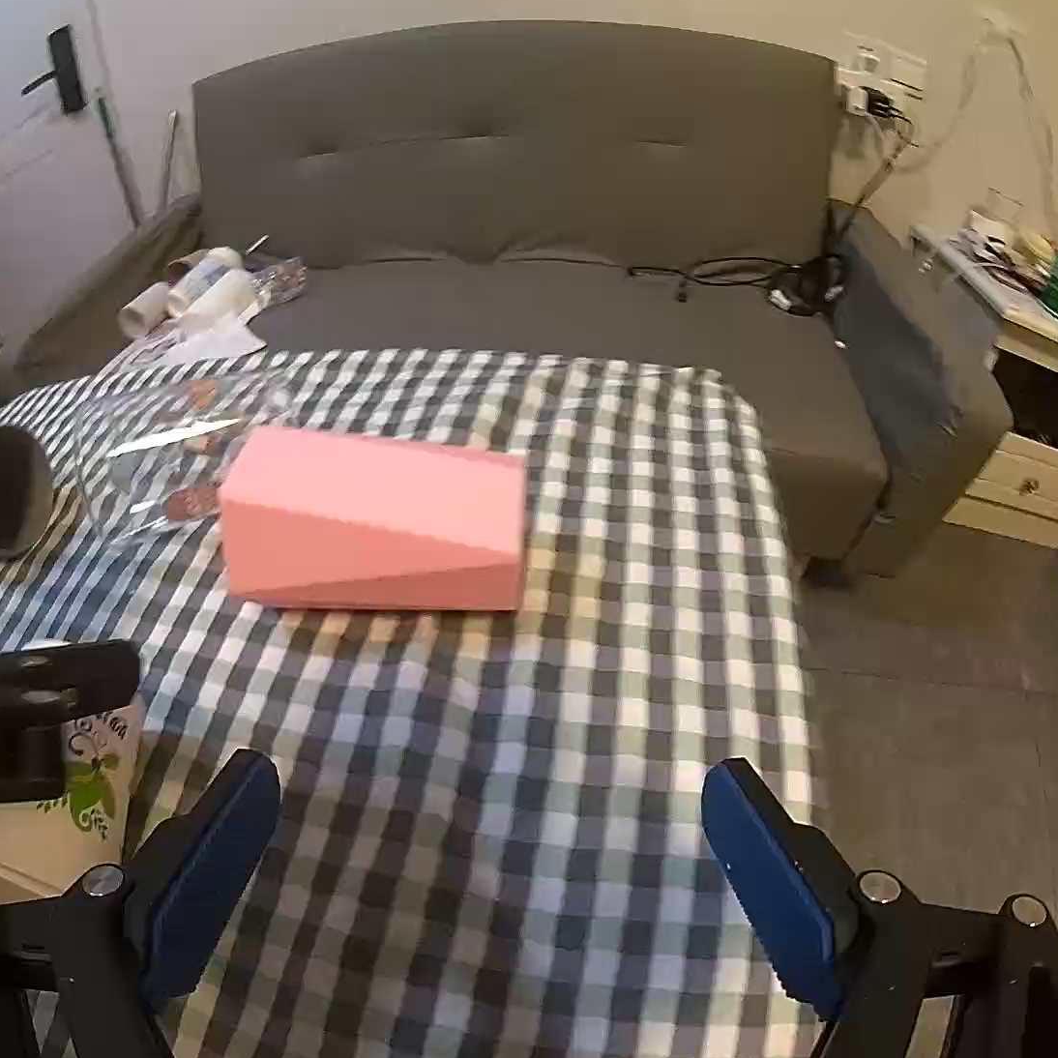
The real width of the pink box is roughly 0.055 m.
